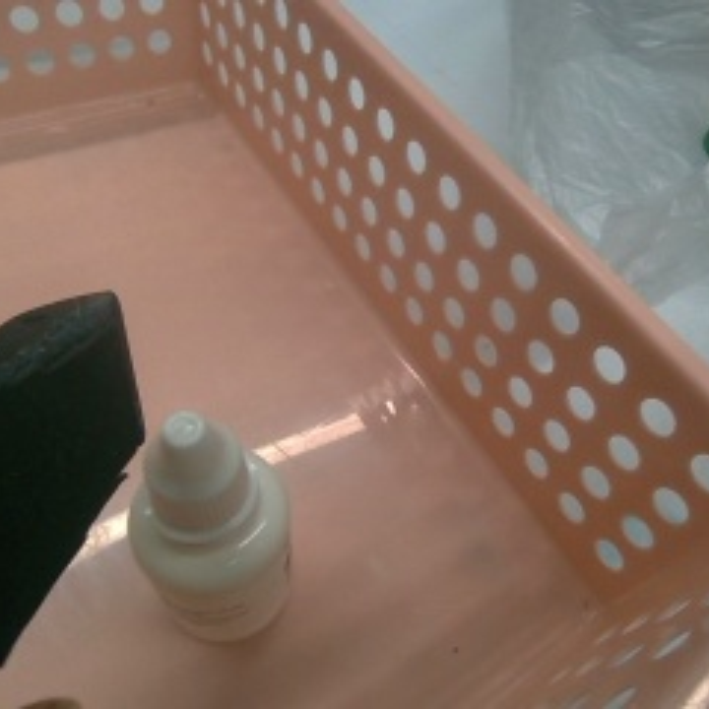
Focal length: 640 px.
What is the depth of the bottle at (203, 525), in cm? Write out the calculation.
Physical span ~ 2.9 cm
Opposite edges: (128, 525), (288, 525)
Apparent span = 288 - 128 = 160 px
Depth = focal length * physical span / apparent span = 640 * 2.9 / 160 = 11.6 cm
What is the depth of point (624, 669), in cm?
10.7
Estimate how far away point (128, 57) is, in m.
0.251
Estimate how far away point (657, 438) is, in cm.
13.6
